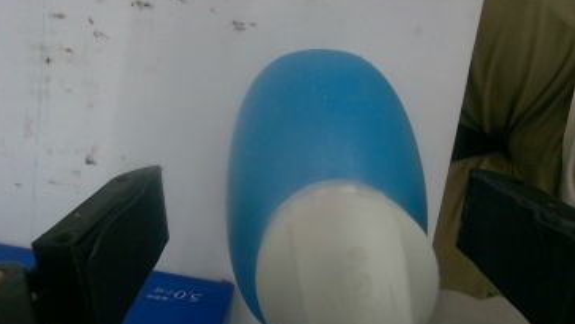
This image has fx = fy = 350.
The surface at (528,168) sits 39 cm from the camera.
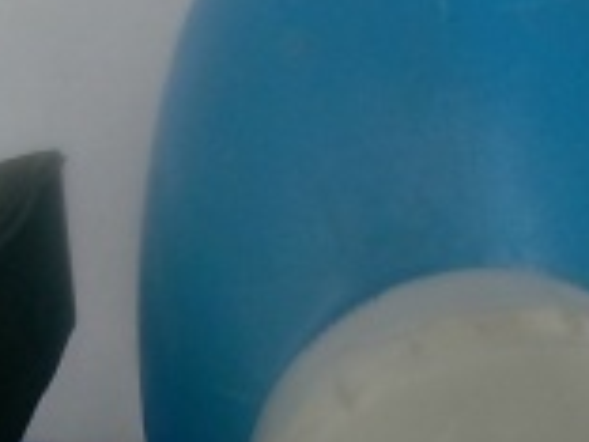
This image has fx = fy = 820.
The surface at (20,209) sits 9 cm from the camera.
